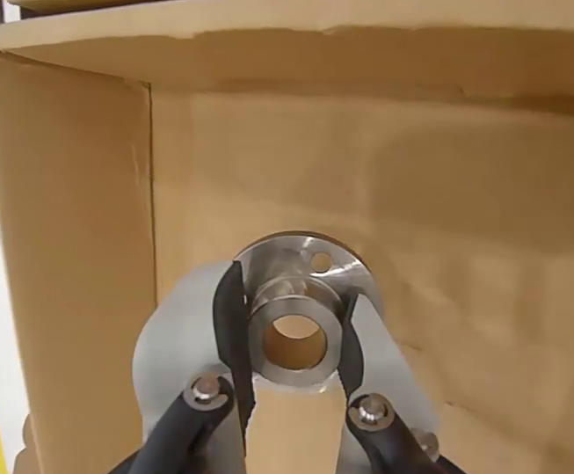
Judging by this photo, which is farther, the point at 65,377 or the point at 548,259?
the point at 65,377

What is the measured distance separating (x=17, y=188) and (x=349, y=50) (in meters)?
0.133

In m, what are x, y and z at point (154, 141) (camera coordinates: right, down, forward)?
(-0.060, -0.043, 0.198)

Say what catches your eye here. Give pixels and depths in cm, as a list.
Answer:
- silver flanged metal bushing [302, 262]: 13.4 cm

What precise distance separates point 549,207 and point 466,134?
0.034 m

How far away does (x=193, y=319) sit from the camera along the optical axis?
0.350 ft

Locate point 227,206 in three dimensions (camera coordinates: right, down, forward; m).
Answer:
(-0.026, -0.013, 0.185)

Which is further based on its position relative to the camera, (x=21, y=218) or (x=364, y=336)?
(x=21, y=218)

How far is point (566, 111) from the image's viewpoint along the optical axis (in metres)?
0.125

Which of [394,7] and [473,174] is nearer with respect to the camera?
[394,7]

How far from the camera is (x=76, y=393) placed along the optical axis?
0.194 metres

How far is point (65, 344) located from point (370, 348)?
149 mm

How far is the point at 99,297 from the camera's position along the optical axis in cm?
19.4

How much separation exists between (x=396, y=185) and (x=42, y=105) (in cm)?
13.4

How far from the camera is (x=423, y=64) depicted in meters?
0.111

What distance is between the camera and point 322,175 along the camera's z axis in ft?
0.533

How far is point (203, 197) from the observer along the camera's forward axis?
0.624ft

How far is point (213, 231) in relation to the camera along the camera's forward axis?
191 millimetres
